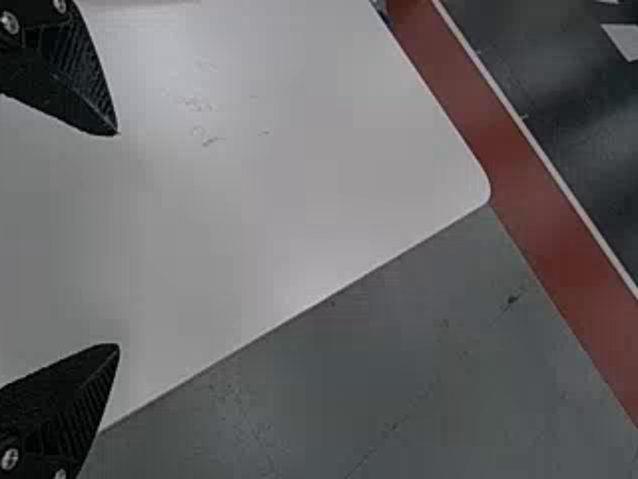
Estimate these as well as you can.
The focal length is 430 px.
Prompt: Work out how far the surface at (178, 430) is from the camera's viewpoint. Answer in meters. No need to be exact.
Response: 1.00 m

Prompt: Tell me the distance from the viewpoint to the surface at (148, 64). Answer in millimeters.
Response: 311 mm

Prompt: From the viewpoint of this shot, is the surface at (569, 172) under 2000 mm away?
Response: Nope

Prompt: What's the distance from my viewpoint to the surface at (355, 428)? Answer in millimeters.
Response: 1257 mm

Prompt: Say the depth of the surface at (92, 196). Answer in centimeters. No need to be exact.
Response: 25 cm

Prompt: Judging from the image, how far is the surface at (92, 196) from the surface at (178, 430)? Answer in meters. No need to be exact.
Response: 0.92 m

